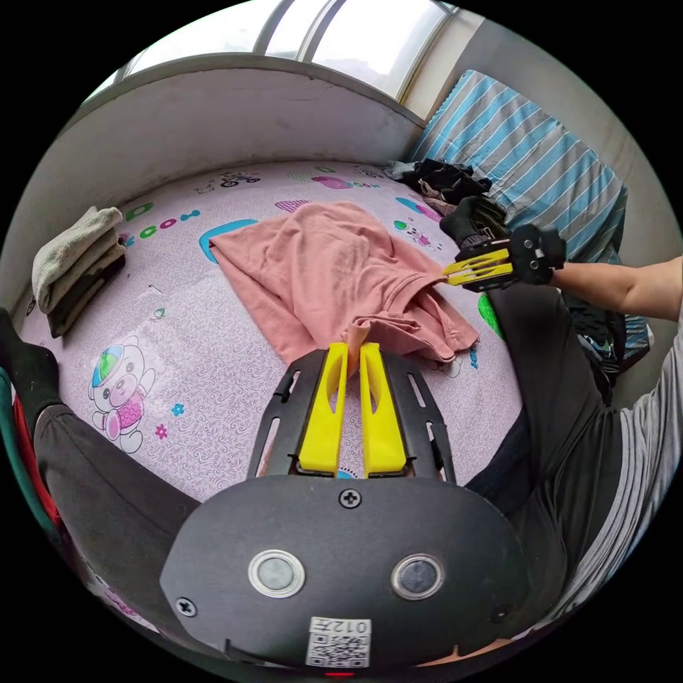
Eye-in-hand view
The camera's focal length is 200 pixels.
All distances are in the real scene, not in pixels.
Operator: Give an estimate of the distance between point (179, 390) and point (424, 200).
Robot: About 51.0 in.
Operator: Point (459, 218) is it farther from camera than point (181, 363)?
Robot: Yes.
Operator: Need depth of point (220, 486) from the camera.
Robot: About 7.0 in.
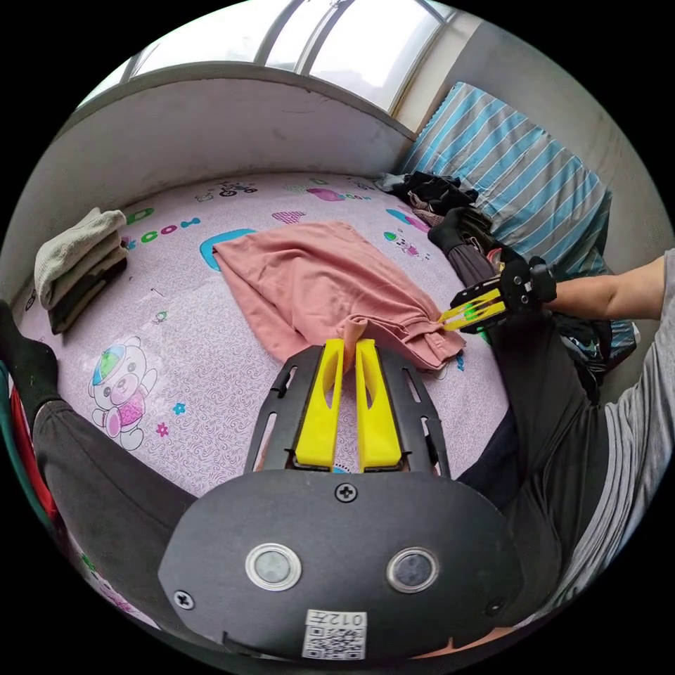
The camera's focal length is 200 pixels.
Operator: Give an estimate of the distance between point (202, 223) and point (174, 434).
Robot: About 20.5 in.
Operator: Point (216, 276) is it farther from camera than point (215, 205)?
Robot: No.
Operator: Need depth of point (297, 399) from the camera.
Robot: About 3.3 in.
